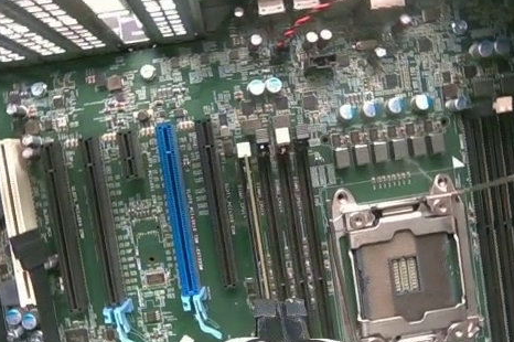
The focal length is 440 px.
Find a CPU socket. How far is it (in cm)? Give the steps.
Location: (408, 244)
Edge pixels: (353, 279), (469, 261)
Apparent size = sqrt((469 - 353)^2 + (279 - 261)^2) = 117 px
Physical size ≈ 6.6 cm
Distance = focal length * physical size / apparent size = 440 * 6.6 / 117 = 24.8 cm
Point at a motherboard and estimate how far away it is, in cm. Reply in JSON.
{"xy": [202, 179], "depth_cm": 23.5}
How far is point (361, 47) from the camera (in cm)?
23.4
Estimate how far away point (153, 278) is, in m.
0.23
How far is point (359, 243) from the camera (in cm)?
23.2
